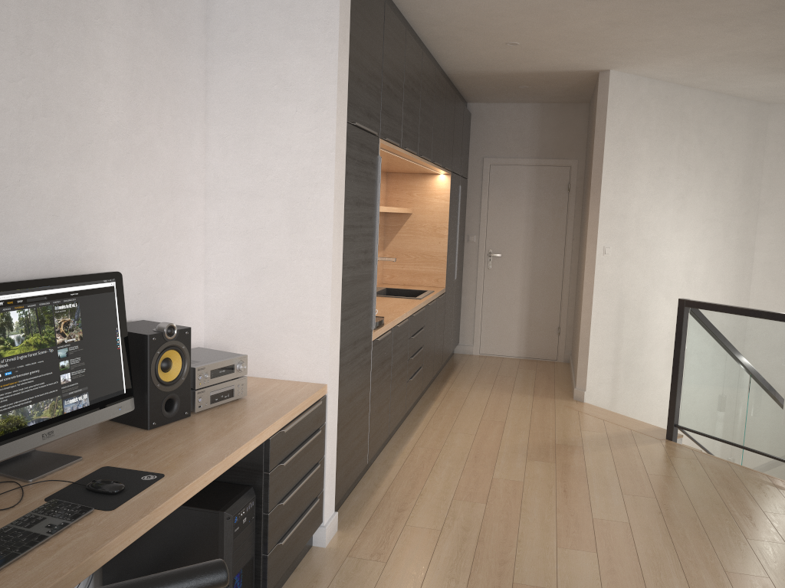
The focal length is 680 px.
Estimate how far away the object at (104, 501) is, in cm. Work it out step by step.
Endpoints: (45, 499), (163, 474)
Real size ≈ 32.2 cm
Size in the image = √((163 - 45)² + (499 - 474)²) = 121 px
Distance from the camera = focal length · real size / size in the image = 680 · 32.2 / 121 = 181.0 cm
